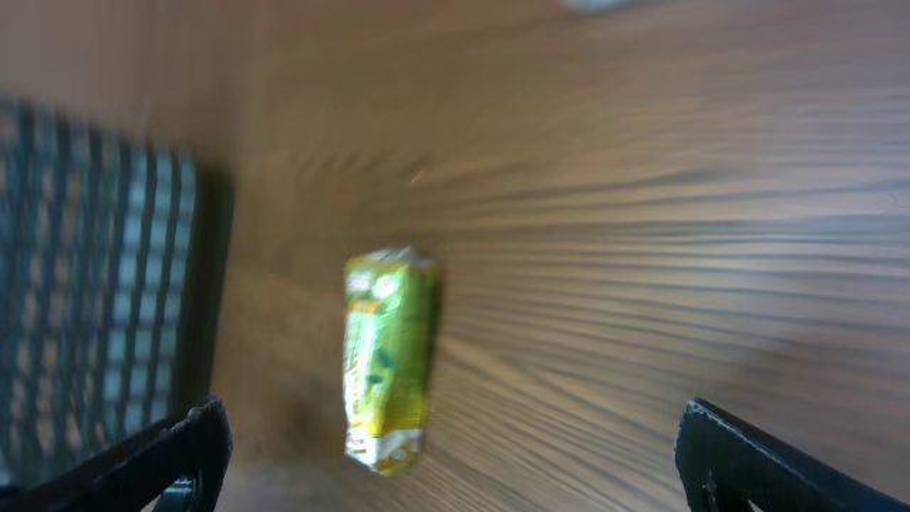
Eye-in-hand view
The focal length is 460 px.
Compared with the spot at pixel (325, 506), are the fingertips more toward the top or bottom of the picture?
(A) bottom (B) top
B

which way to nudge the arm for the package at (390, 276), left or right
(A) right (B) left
B

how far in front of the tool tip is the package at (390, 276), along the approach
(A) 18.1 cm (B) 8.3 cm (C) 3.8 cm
A

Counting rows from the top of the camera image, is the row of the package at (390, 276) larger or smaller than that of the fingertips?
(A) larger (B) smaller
B

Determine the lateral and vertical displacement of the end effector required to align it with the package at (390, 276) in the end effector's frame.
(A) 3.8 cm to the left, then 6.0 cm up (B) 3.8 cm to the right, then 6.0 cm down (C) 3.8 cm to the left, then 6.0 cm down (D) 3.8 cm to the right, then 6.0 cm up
C

